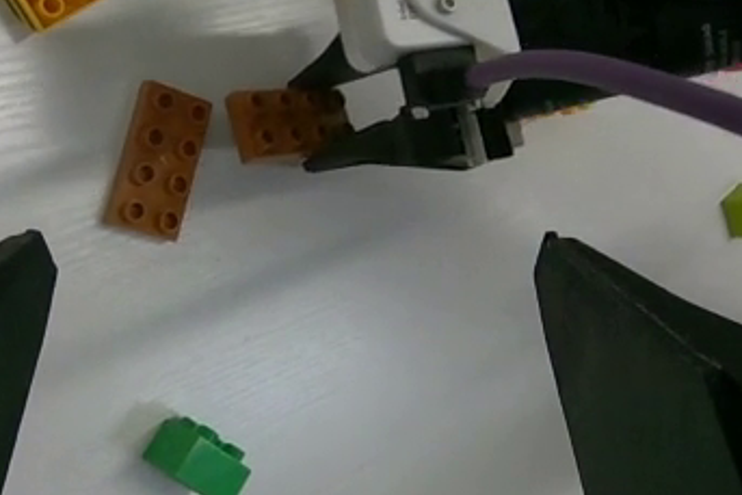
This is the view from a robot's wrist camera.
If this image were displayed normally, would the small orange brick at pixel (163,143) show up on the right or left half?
left
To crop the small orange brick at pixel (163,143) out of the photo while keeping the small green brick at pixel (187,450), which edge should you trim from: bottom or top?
top
